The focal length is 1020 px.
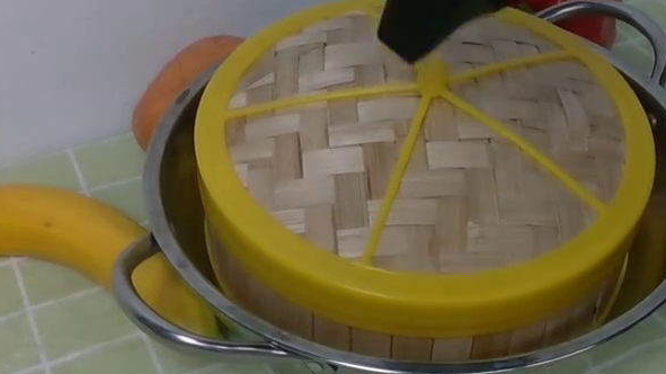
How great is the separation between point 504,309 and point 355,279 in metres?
0.063

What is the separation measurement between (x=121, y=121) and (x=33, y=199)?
4.26 inches

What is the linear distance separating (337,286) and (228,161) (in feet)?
0.279

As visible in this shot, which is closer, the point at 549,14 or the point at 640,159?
the point at 640,159

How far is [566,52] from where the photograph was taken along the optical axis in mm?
515

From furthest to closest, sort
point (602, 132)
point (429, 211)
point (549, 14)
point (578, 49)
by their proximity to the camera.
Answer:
point (549, 14)
point (578, 49)
point (602, 132)
point (429, 211)

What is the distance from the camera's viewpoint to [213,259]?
466mm

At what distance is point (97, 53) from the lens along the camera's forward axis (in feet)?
1.926

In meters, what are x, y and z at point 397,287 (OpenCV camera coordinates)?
(0.026, 0.041, 0.408)

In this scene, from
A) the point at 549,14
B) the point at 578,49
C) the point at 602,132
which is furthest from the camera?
the point at 549,14

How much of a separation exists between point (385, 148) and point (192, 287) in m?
0.104

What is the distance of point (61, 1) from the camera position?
0.560 meters

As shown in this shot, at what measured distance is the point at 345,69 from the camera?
0.487 m

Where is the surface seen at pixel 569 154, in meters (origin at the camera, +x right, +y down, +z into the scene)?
(0.108, -0.015, 0.461)

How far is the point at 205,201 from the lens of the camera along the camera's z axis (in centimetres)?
45.9

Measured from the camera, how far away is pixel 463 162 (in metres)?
0.451

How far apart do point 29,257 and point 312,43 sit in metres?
0.185

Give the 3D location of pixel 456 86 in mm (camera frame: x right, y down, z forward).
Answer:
(59, -48, 480)

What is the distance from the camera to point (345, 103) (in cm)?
47.1

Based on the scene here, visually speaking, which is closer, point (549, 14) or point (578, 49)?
point (578, 49)

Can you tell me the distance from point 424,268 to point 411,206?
31 mm

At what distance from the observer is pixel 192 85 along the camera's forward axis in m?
0.534

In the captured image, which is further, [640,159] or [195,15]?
[195,15]
